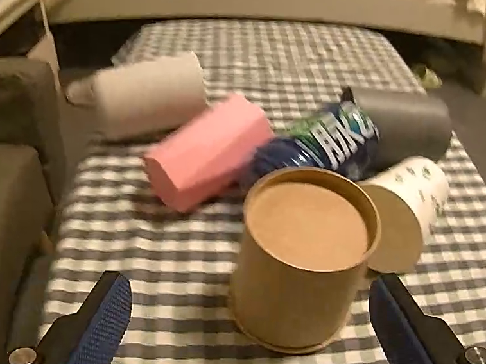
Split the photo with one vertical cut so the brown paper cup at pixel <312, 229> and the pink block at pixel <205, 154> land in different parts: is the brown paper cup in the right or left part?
Right.
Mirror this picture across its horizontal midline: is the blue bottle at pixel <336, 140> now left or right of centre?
Right.
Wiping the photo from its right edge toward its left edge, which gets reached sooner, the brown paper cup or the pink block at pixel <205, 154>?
The brown paper cup.
